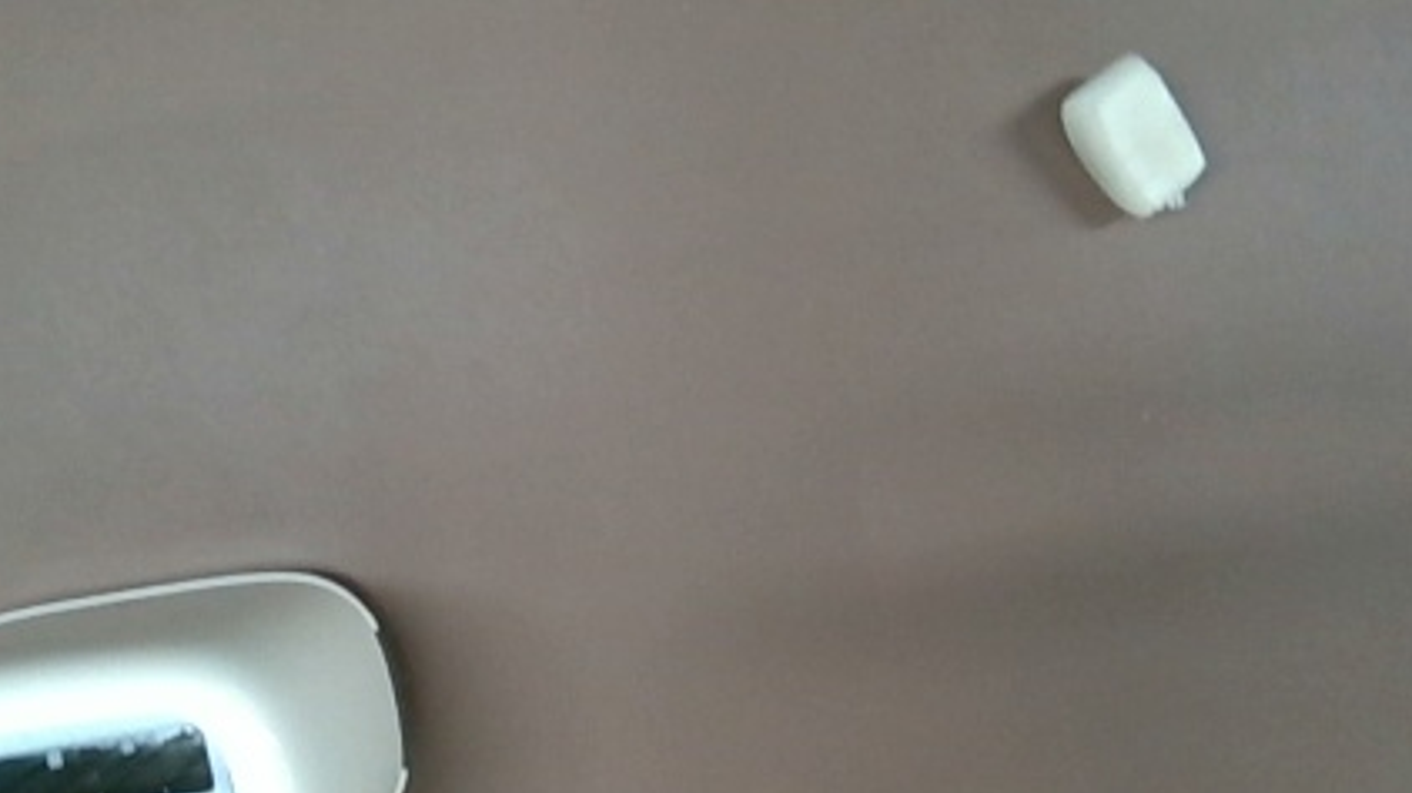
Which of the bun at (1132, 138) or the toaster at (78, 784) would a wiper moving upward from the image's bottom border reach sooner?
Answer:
the toaster
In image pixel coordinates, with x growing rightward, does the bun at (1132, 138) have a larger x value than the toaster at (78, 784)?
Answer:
yes
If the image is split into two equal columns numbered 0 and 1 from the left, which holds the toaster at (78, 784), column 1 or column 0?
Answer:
column 0
